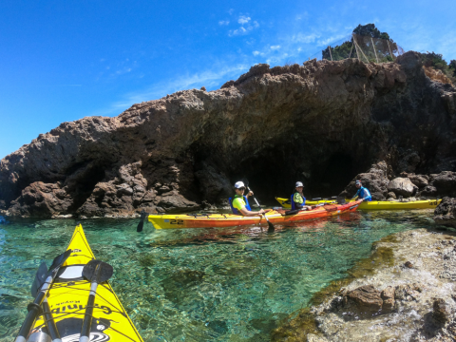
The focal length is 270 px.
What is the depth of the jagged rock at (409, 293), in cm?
269.2
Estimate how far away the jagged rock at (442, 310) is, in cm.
212.5
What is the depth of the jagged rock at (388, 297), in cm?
261.5
